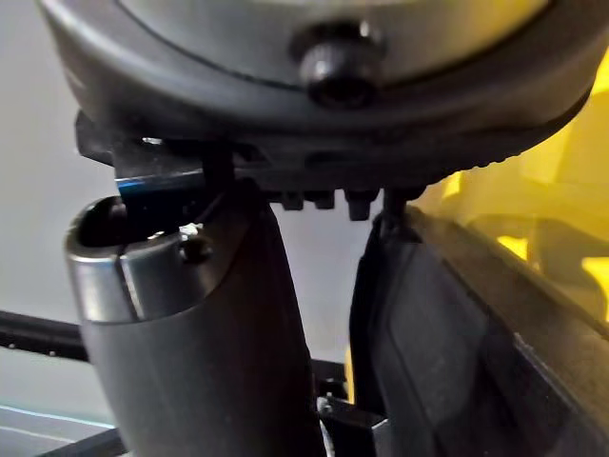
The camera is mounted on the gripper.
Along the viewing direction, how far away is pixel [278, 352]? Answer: 2.8 in
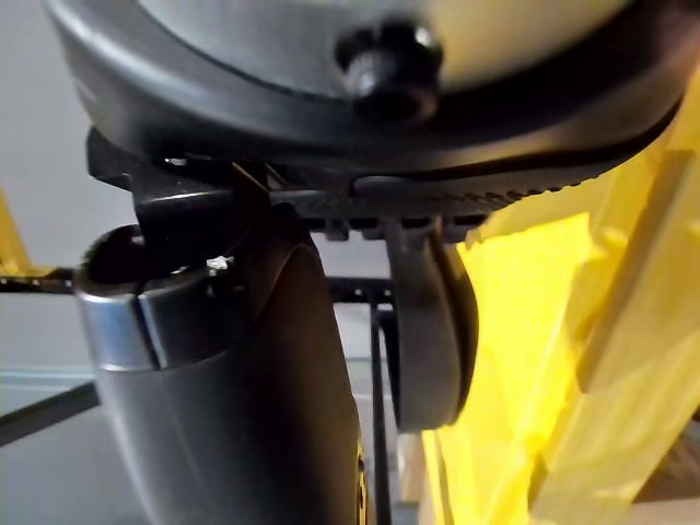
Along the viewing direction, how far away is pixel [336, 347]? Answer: 3.4 in
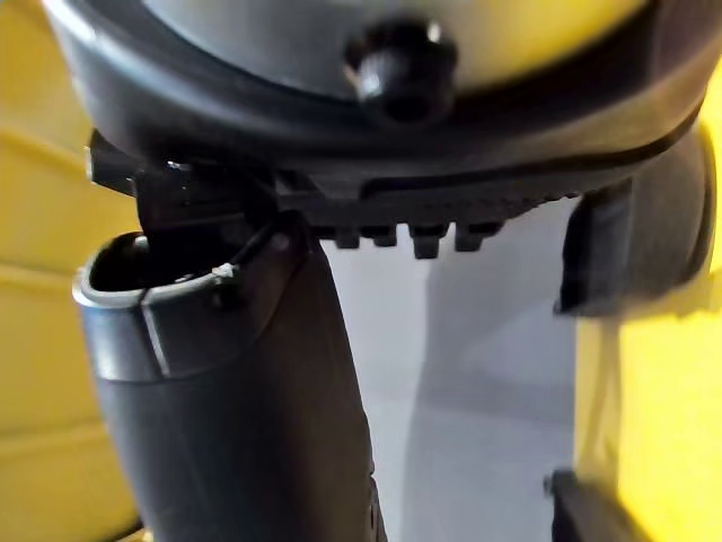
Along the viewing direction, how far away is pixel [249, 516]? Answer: 2.7 in
